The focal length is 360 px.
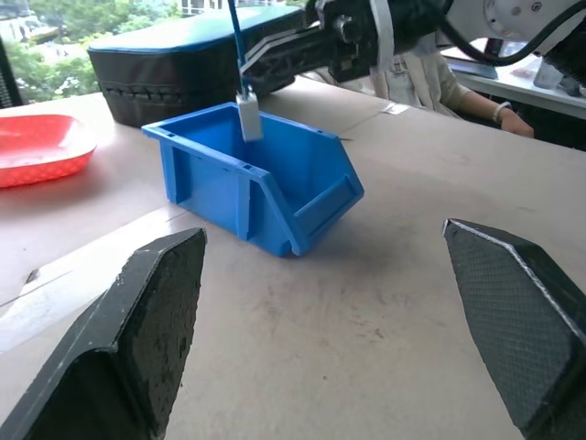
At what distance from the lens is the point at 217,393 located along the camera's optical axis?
0.206 meters

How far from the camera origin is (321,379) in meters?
0.218

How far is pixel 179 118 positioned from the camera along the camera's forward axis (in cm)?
34.7

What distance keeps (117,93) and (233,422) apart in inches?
18.40

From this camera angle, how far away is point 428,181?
1.467 ft

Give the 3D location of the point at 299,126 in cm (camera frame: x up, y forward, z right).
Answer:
(8.8, 33.9, 0.6)

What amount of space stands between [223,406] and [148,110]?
412 millimetres

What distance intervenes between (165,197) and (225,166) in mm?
141

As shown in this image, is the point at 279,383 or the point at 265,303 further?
the point at 265,303

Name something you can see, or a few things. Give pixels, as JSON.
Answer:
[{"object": "white coupler", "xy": [247, 116]}]

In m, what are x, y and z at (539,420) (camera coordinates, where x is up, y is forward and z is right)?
(-0.036, 0.064, 0.044)

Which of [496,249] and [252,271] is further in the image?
[252,271]

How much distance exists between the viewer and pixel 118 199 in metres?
0.370

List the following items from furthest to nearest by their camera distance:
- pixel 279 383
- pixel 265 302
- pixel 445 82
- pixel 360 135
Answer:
pixel 445 82 → pixel 360 135 → pixel 265 302 → pixel 279 383

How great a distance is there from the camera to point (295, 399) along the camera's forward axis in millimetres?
206

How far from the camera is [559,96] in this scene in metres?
1.002

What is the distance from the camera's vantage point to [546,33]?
24.8cm

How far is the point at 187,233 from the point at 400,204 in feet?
1.103
